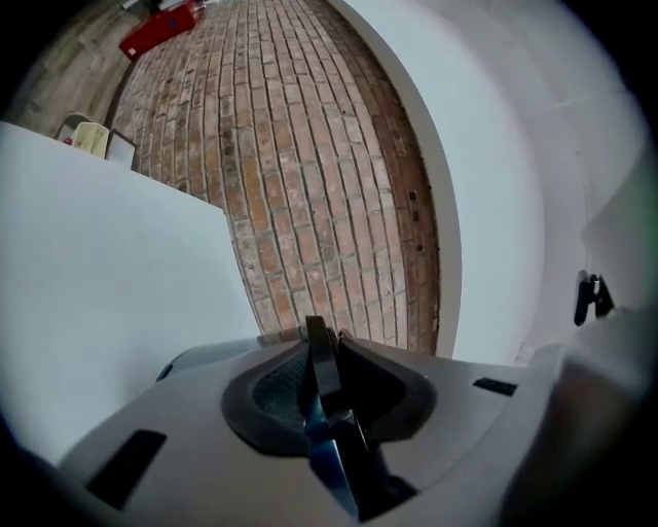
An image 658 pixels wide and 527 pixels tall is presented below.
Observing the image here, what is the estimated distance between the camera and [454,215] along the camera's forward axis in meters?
0.387

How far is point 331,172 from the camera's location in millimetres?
432

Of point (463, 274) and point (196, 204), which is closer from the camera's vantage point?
point (196, 204)

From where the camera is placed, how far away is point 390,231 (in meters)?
0.488

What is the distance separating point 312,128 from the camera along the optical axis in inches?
15.87

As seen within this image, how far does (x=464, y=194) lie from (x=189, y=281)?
27.81 inches

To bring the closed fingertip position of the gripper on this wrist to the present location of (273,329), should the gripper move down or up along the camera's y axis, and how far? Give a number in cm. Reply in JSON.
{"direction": "down", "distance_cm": 16.3}

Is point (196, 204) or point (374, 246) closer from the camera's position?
point (196, 204)

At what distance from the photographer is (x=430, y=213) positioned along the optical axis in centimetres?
51.0

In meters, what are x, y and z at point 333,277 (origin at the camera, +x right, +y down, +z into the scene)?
(0.026, 0.049, 0.471)

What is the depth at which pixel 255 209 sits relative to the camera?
0.404 meters

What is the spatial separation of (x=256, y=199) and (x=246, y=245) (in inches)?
5.28

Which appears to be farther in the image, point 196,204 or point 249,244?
point 249,244

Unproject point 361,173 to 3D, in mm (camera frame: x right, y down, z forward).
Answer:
(116, -279, 449)

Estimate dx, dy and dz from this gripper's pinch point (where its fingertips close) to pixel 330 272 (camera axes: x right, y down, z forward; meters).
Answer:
(0.009, -0.020, 0.357)

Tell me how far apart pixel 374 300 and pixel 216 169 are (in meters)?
0.651

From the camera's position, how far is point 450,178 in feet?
1.179

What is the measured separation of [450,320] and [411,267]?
260 mm

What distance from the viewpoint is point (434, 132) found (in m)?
0.344

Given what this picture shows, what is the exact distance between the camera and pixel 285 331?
46.2 cm

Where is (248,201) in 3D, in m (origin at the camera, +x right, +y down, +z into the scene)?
(-0.215, -0.169, 0.397)

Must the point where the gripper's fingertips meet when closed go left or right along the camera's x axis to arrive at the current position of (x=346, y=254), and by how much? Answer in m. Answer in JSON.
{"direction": "right", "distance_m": 0.059}

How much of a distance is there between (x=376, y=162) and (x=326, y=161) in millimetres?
172

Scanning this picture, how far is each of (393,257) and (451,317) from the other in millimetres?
327

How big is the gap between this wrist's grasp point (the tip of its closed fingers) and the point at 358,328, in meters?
0.454
